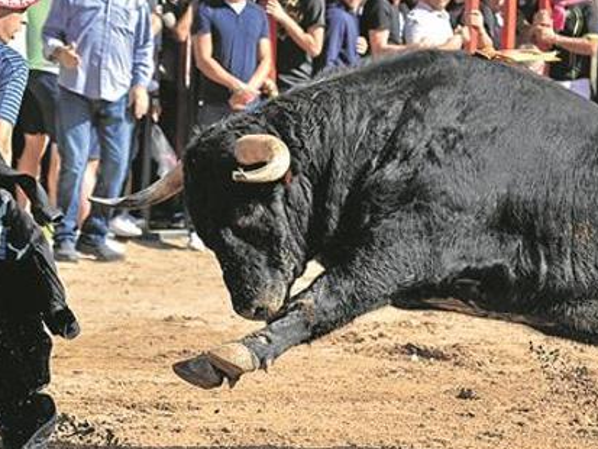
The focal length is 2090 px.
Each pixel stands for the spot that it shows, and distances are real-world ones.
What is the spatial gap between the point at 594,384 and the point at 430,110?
2.93 m

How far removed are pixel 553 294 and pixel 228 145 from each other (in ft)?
4.44

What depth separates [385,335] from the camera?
11.6m

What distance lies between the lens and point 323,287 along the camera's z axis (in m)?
7.71

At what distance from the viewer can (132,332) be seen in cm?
1134

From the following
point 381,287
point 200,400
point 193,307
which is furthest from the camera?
point 193,307

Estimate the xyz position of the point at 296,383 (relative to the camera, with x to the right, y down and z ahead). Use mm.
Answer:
(-14, 770, 10160)

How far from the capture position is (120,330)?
1137 cm

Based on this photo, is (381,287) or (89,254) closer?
(381,287)

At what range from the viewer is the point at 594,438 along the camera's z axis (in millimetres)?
9160

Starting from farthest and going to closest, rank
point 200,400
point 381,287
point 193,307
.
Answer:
point 193,307
point 200,400
point 381,287

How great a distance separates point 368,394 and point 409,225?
237 centimetres

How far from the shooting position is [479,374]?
1052cm

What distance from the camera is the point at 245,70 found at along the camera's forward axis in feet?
45.0

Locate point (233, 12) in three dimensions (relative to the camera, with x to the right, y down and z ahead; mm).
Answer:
(-426, -1388, 13689)

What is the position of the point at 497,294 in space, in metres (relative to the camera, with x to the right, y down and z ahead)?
(0.75, 0.27, 7.93)

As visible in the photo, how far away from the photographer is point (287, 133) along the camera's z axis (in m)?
7.91

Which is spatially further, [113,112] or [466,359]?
[113,112]

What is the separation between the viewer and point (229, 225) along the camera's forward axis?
313 inches

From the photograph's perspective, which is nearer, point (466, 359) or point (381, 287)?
point (381, 287)

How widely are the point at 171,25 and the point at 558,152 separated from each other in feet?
22.4

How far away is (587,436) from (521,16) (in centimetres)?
764

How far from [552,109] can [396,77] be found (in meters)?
0.62
